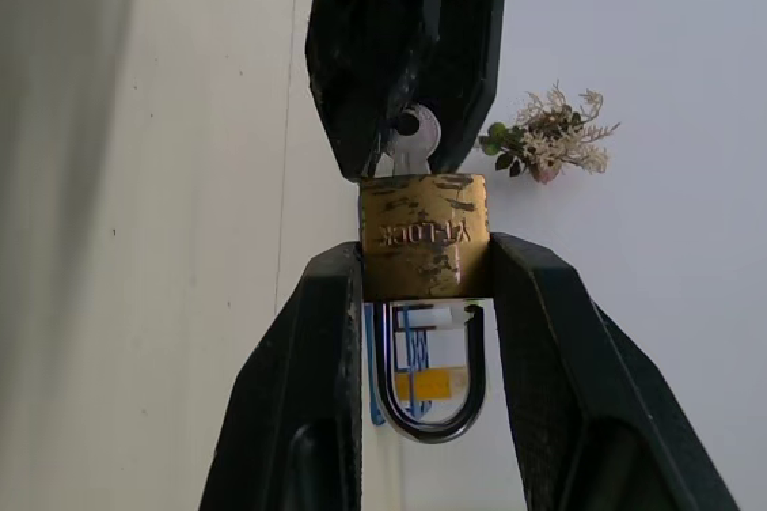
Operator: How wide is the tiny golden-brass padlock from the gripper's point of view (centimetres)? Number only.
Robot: 2.4
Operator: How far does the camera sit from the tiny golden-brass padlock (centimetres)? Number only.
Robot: 9.7
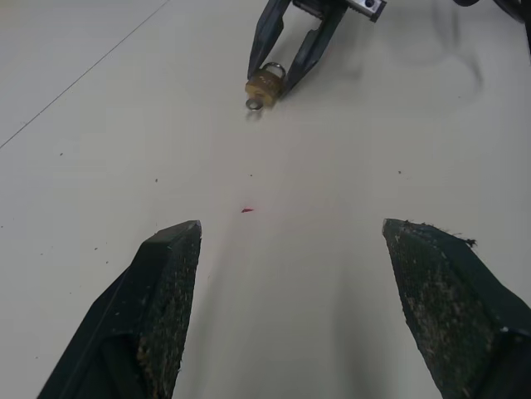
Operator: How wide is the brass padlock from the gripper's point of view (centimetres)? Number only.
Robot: 2.7
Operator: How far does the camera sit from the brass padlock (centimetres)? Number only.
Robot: 23.8
